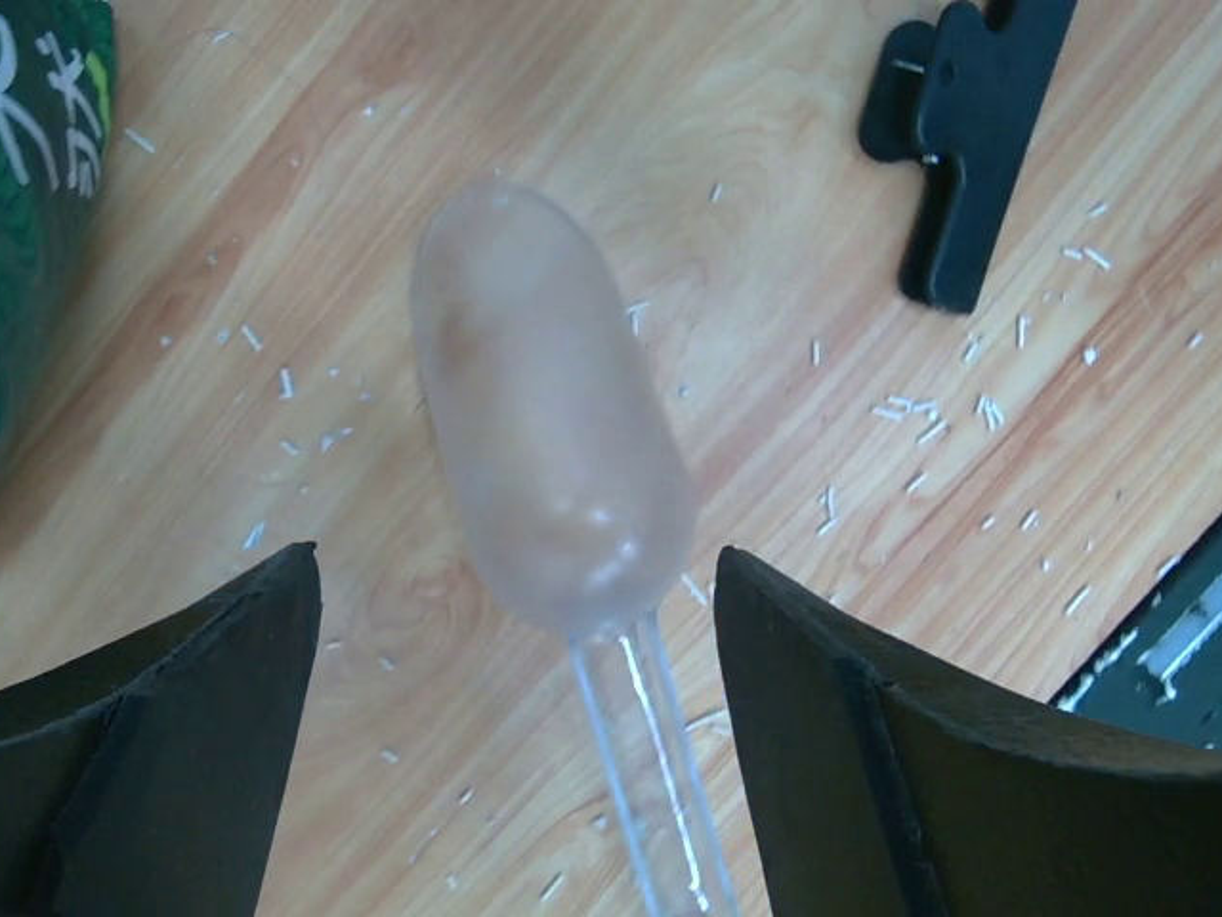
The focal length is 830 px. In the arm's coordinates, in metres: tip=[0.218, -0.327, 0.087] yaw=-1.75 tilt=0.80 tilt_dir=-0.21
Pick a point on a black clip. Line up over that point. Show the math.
Black clip: pixel (965, 67)
Spot straight below the gripper: (506, 507)
Offset right in the picture ~ 0.114 m
Offset up in the picture ~ 0.113 m
Picture right, in the arm's axes = (cos(yaw), sin(yaw)) = (cos(-1.75), sin(-1.75)) = (-0.178, -0.984)
Picture up, in the arm's axes = (-sin(yaw), cos(yaw)) = (0.984, -0.178)
Move = offset right * picture right + offset up * picture up = 0.114 * (-0.178, -0.984) + 0.113 * (0.984, -0.178) = (0.091, -0.132) m
Target = tip + move = (0.218, -0.327) + (0.091, -0.132) = (0.309, -0.459) m
Length of the move = sqrt(0.091**2 + (-0.132)**2) = 0.160 m
Already lined up (within 0.02 m)? 0.160 >= 0.02, so no
